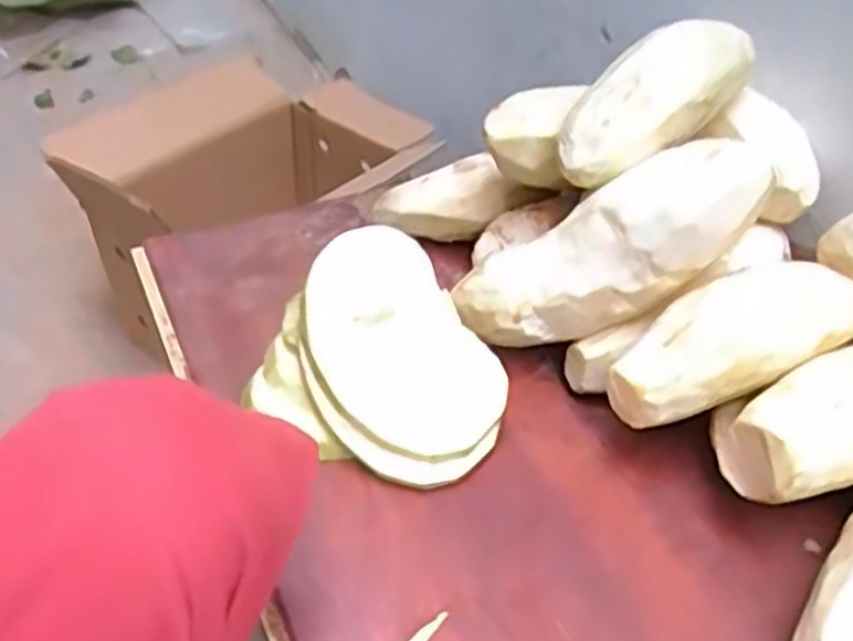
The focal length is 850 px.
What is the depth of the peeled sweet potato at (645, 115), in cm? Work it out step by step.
Edges: (567, 181), (740, 28)
Real size ≈ 13.6 cm
Apparent size = √((740 − 567)² + (181 − 28)²) = 231 px
Distance from the camera = focal length × real size ÷ apparent size = 850 × 13.6 ÷ 231 = 50.0 cm
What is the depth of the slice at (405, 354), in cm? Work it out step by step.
Edges: (325, 246), (465, 451)
Real size ≈ 14.0 cm
Apparent size = √((465 − 325)² + (451 − 246)²) = 248 px
Distance from the camera = focal length × real size ÷ apparent size = 850 × 14.0 ÷ 248 = 48.0 cm
